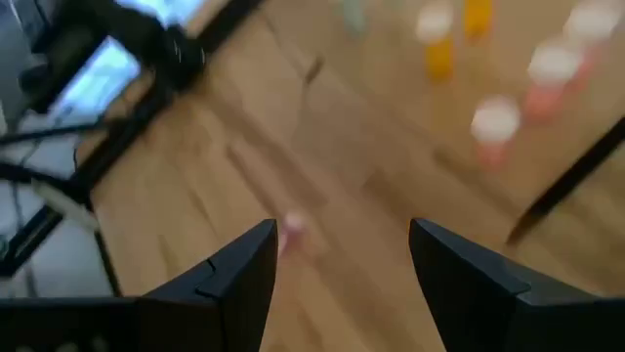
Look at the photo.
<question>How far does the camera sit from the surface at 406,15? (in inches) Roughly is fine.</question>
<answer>Around 21 in.</answer>
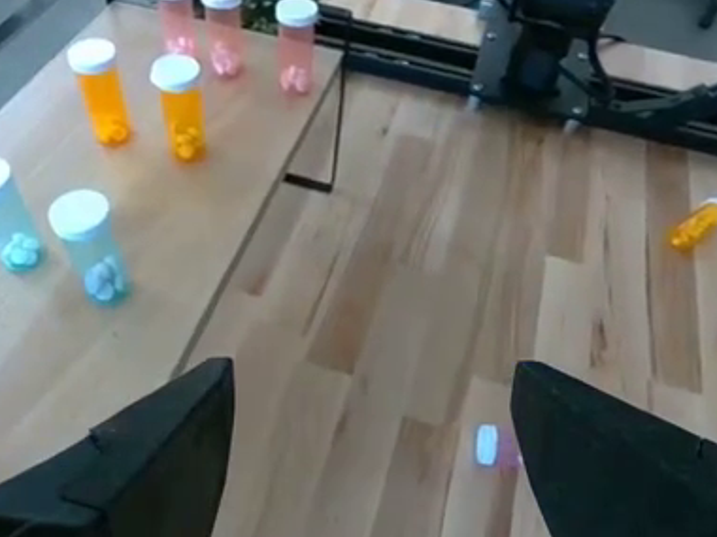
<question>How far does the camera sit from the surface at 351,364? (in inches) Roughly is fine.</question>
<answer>Around 19 in.</answer>
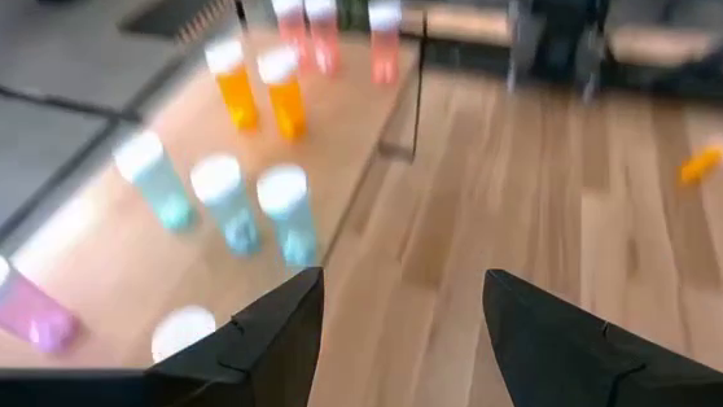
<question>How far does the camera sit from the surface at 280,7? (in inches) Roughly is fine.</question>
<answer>Around 14 in.</answer>
